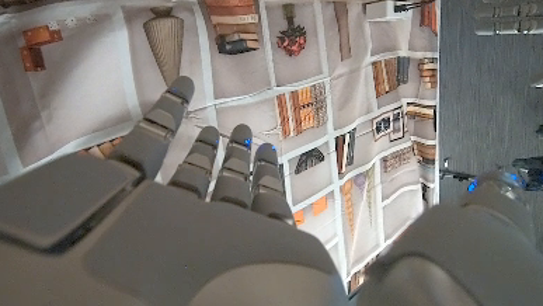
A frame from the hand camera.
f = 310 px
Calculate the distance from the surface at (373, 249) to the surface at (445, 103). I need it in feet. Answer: Approximately 4.5 feet.
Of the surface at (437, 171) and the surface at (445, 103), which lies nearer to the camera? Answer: The surface at (437, 171).
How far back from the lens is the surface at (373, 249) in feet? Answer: Approximately 3.6 feet.
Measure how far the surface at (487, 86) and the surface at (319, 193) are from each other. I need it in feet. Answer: Approximately 5.1 feet.
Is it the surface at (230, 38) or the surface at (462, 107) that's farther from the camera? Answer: The surface at (462, 107).
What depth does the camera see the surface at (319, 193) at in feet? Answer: Approximately 2.9 feet.
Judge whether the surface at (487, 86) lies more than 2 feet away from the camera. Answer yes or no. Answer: Yes.
